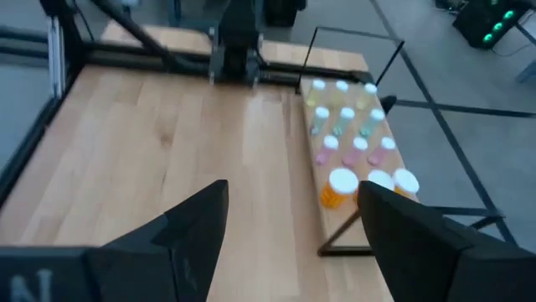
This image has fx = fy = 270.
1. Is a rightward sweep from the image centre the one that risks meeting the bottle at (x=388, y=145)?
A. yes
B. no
A.
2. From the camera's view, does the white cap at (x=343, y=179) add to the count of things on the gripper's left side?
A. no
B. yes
A.
